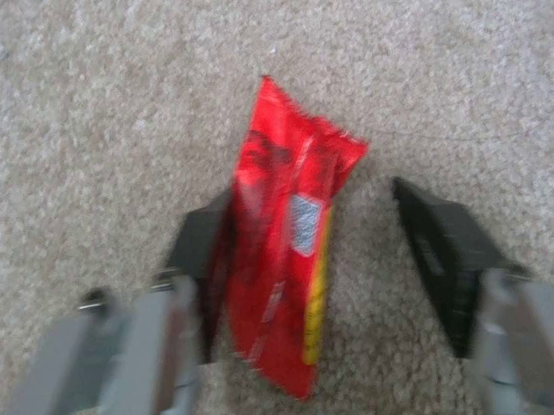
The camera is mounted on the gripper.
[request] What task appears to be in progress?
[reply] Picking up litter.
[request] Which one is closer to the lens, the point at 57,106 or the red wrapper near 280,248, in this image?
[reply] Of the point at 57,106 and the red wrapper near 280,248, nearest the camera position is the red wrapper near 280,248.
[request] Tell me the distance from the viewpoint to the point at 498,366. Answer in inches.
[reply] From where the picture was taken, the point at 498,366 is about 2.9 in away.
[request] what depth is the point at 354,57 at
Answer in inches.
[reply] The distance from the camera to the point at 354,57 is 5.1 in.
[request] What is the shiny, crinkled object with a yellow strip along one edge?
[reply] A wrapper.
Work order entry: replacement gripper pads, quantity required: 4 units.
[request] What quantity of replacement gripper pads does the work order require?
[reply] 4 units.
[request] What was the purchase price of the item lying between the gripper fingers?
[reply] The photo cannot show that.
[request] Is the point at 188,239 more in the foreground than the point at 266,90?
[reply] yes
